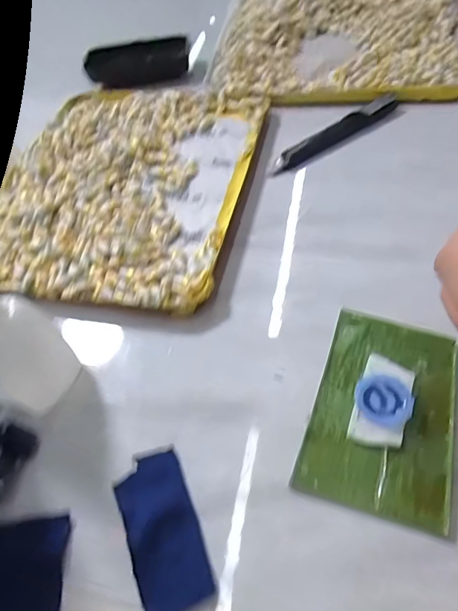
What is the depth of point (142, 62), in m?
0.455
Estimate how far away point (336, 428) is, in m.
0.219
